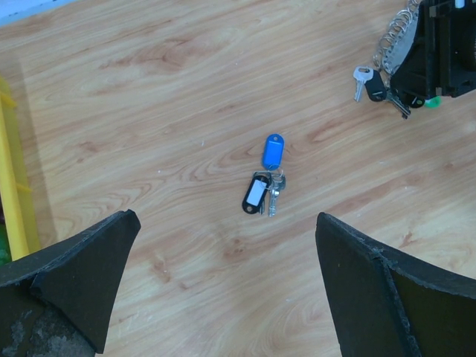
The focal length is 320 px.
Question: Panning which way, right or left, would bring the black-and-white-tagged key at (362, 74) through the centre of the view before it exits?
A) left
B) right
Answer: B) right

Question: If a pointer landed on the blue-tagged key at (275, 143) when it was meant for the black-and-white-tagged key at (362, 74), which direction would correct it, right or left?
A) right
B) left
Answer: A) right

